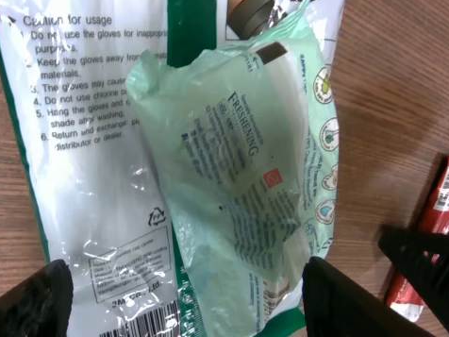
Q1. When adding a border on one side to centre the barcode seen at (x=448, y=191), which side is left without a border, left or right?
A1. Left.

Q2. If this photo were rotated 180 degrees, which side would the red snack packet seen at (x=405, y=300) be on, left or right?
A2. Left.

